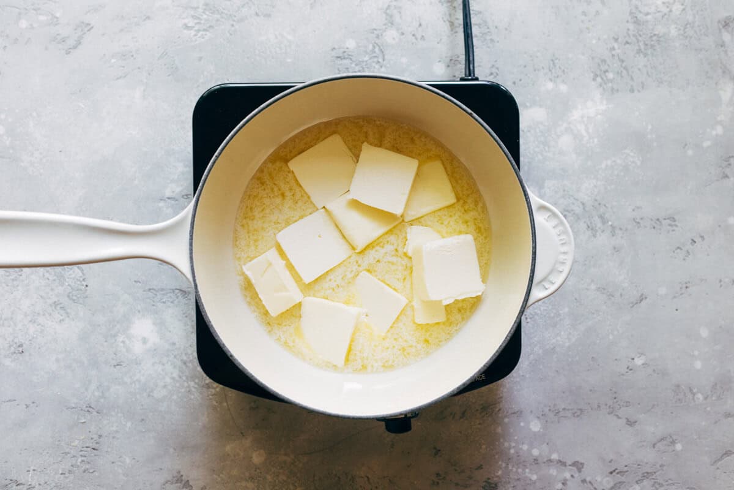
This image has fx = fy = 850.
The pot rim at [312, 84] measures one hundred eighty-eight millimetres across.
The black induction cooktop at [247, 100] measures two hundred twenty-four millimetres across.
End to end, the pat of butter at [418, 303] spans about sixty-one millimetres.
